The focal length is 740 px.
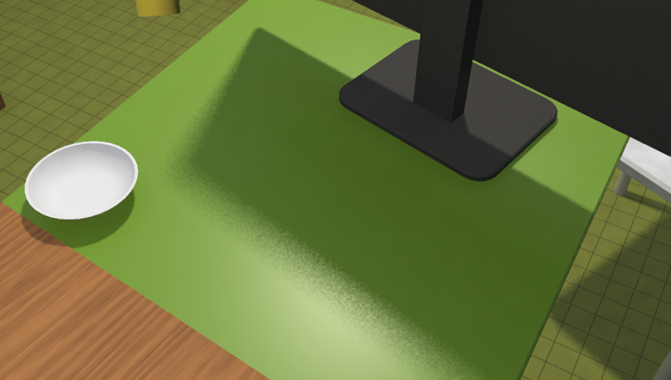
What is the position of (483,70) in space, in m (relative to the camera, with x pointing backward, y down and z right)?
(-0.919, -0.147, 0.182)

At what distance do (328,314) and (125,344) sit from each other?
0.18 meters

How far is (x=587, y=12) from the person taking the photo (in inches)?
26.91

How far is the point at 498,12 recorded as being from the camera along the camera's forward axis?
75.2cm

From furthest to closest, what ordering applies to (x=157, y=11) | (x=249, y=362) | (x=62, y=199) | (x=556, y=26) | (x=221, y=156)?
(x=221, y=156) → (x=62, y=199) → (x=556, y=26) → (x=249, y=362) → (x=157, y=11)

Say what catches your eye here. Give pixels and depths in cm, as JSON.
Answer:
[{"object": "monitor", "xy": [530, 48], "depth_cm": 75.0}]

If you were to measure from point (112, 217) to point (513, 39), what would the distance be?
0.45m

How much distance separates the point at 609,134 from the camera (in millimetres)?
854

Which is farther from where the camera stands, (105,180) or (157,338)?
(105,180)

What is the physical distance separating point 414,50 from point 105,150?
1.315ft

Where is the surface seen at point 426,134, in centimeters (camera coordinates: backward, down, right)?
(-83.6, -6.2, 10.2)

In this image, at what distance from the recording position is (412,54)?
94.2cm

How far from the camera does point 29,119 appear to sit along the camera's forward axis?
2019 millimetres

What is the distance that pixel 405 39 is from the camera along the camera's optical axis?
0.98m

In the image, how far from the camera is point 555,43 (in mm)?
727

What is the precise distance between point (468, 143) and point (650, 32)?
0.764ft

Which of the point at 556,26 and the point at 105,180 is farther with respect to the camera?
the point at 105,180

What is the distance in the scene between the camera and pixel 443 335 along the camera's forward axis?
2.181 ft
